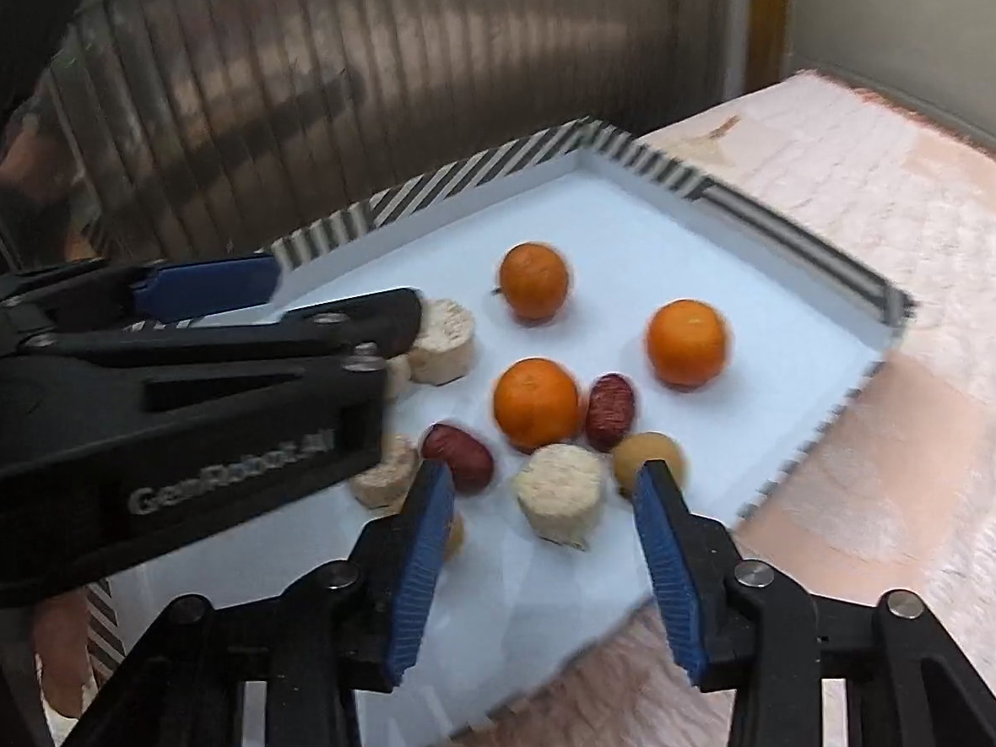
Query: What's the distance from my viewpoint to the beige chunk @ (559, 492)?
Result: Close to 0.155 metres.
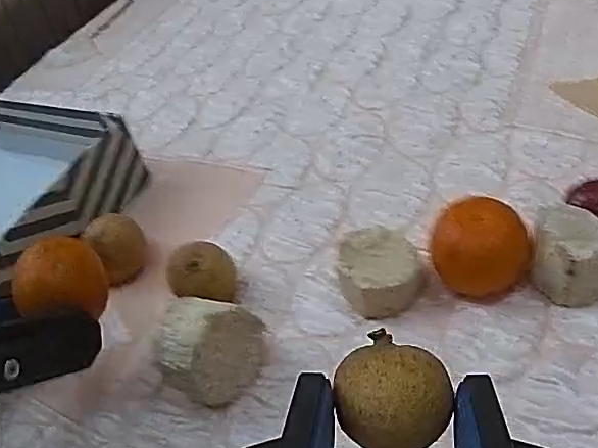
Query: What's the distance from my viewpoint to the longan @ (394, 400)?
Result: Close to 0.115 metres.
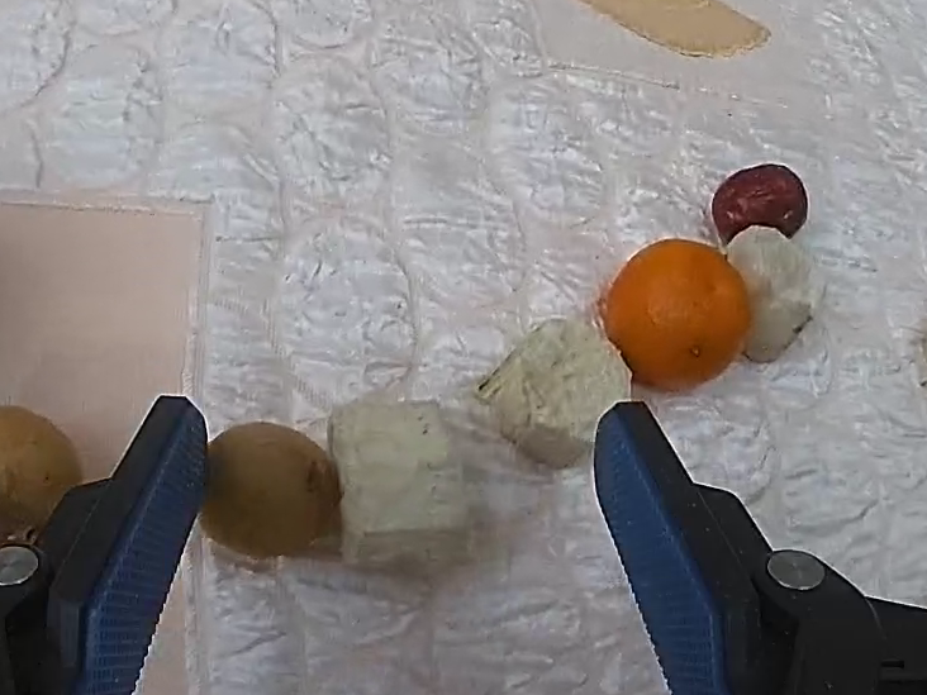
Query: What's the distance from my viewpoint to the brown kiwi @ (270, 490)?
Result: Close to 0.124 metres.
